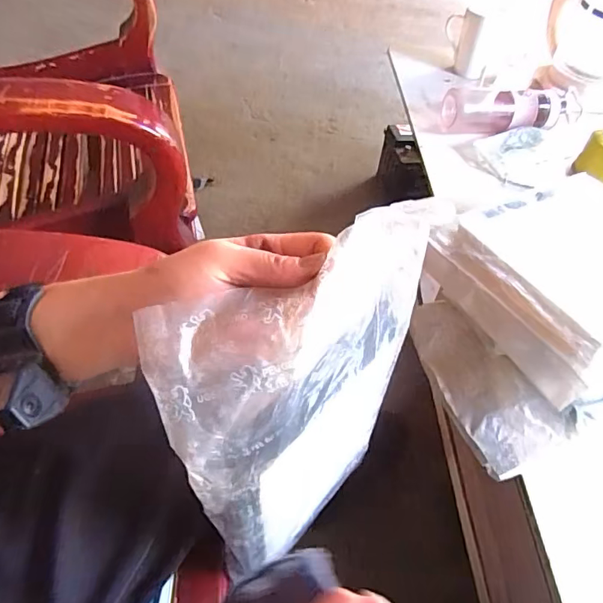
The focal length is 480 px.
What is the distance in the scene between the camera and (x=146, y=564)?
43.7cm

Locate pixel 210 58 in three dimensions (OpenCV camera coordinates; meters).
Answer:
(-0.386, -1.032, 2.002)

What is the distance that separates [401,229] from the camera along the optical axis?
0.279 metres

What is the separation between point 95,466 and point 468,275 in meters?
0.413

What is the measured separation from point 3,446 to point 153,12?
40.02 inches

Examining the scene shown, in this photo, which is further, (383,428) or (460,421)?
(383,428)

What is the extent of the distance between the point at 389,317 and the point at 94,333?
18.5cm

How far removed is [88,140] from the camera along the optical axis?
97.3 cm

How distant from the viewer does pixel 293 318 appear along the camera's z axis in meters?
0.256

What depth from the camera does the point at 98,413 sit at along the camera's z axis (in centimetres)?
48.2

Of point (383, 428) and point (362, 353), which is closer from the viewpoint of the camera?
point (362, 353)

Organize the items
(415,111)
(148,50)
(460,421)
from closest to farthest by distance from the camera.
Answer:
1. (460,421)
2. (415,111)
3. (148,50)

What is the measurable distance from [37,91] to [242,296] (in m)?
0.552

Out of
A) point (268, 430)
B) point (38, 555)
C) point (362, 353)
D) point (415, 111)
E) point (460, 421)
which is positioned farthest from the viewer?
point (415, 111)

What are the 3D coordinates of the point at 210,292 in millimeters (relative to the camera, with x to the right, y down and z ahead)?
(-49, -5, 261)

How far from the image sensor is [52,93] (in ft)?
2.072

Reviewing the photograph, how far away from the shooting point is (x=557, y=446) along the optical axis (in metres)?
0.482

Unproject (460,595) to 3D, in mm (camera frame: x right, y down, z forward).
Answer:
(258, 475, 788)

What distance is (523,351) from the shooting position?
0.444 m

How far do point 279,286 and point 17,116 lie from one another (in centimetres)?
52.8

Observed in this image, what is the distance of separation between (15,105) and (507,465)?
27.47 inches

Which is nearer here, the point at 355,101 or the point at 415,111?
the point at 415,111

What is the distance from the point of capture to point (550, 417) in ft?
1.618
